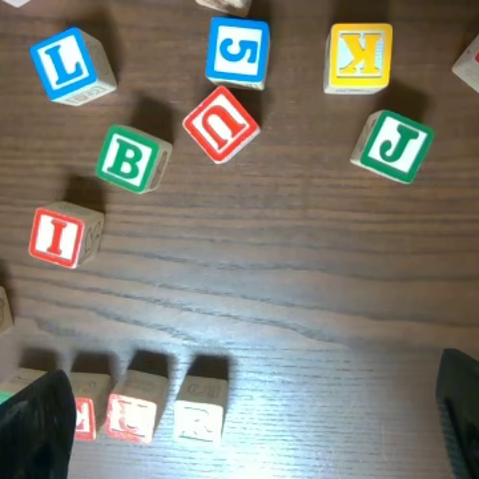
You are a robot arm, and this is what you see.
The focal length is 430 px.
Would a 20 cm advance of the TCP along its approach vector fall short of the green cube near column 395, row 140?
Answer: no
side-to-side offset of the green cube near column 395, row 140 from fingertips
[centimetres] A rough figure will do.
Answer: Close to 8 cm to the right.
